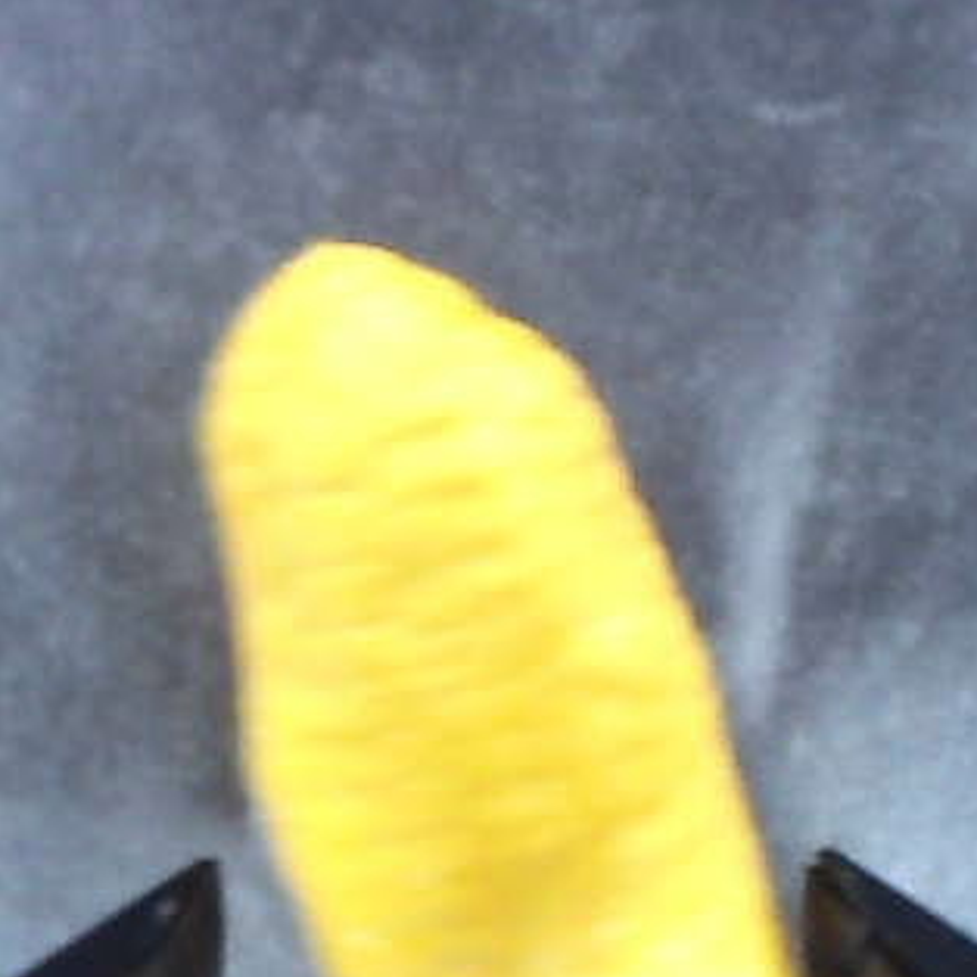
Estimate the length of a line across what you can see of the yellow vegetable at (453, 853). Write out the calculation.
Real span: about 4.0 cm
Endpoints: (296, 901), (737, 767)
Span in pixels = sqrt((737 - 296)^2 + (901 - 767)^2) = 461 px
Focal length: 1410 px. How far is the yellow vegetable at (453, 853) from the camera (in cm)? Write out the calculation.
Distance from the camera = focal length * real span / span in pixels = 1410 * 4.0 / 461 = 12.2 cm
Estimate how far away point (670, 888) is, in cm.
11.6
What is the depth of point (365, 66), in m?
0.14
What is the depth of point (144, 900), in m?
0.12
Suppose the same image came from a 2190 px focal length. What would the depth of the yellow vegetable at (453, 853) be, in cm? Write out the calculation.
Distance from the camera = focal length * real span / span in pixels = 2190 * 4.0 / 461 = 19.0 cm
